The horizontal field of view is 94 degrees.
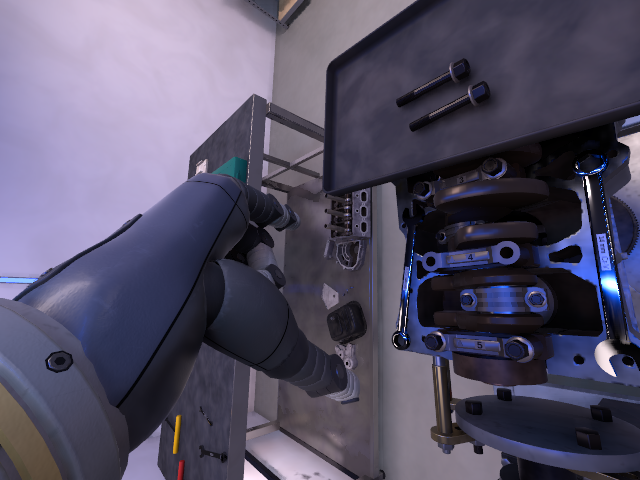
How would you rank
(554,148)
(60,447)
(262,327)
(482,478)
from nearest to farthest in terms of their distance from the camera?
(60,447)
(262,327)
(554,148)
(482,478)

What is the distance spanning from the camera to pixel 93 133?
1.880 m

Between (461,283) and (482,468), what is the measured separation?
1.251 metres

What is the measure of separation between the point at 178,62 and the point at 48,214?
1.414 metres

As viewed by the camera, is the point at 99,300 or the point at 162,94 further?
the point at 162,94

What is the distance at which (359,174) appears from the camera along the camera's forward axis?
14.49 inches

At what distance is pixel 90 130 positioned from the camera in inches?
73.67

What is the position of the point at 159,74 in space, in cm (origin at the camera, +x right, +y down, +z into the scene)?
(-116.5, -120.1, 218.1)

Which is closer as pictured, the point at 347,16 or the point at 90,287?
the point at 90,287

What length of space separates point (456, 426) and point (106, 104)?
2.470 m

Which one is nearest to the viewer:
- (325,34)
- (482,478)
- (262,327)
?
(262,327)

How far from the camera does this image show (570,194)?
0.951 ft

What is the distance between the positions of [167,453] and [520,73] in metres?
1.854

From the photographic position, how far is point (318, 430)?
1.659 metres

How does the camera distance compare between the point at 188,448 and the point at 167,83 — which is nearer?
the point at 188,448

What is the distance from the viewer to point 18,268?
5.235 feet

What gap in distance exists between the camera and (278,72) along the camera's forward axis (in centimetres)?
279.3

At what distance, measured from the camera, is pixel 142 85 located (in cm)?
209.7

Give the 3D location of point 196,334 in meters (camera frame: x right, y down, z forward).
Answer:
(-0.034, 0.026, 0.082)

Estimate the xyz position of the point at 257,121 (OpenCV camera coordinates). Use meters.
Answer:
(-0.250, -0.474, 1.202)

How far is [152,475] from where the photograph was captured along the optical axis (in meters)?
1.515

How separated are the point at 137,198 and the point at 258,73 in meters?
1.599

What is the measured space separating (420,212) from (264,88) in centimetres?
283.5
